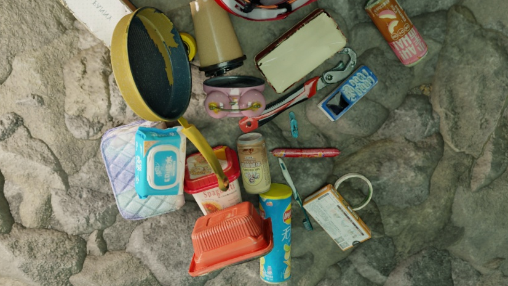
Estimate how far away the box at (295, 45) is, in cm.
107.4
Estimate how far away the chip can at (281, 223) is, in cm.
121.3
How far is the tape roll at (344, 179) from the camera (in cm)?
122.4
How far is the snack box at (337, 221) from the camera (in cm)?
122.6
